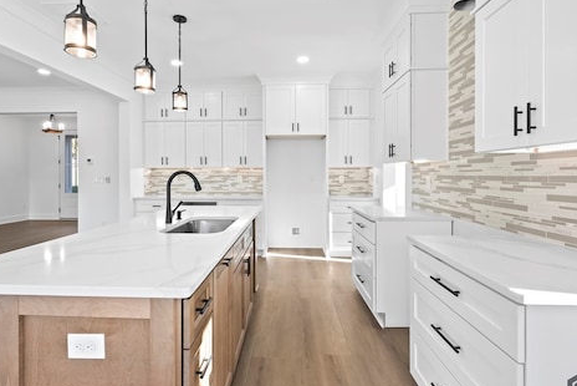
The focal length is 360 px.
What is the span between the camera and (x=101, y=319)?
3.92ft

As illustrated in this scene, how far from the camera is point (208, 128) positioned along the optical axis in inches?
232

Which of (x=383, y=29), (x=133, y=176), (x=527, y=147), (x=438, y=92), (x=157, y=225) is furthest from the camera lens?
(x=133, y=176)

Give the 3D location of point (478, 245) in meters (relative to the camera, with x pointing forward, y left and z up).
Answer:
(1.81, -0.91, -0.25)

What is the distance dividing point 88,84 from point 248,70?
214 cm

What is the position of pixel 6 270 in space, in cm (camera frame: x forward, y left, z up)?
(127, 102, -28)

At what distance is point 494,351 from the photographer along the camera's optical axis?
1258 mm

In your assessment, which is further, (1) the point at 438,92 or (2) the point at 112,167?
(2) the point at 112,167

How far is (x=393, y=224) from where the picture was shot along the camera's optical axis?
2.99 meters

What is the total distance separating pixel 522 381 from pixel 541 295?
0.27 meters

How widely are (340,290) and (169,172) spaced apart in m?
3.70

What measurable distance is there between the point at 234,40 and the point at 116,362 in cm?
365

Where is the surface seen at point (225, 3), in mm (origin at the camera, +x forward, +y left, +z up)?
(3147, 566, 1692)

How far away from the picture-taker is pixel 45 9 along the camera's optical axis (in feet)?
10.5

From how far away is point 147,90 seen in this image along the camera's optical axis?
2.53 metres

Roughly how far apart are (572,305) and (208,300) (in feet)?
3.90

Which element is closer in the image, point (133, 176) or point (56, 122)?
point (133, 176)

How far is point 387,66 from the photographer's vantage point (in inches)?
146

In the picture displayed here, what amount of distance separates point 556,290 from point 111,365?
141 centimetres

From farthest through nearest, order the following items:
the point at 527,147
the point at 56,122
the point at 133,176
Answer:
the point at 56,122
the point at 133,176
the point at 527,147

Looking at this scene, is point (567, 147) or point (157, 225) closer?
point (567, 147)

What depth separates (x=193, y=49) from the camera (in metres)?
4.28

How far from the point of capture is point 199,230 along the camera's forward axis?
116 inches
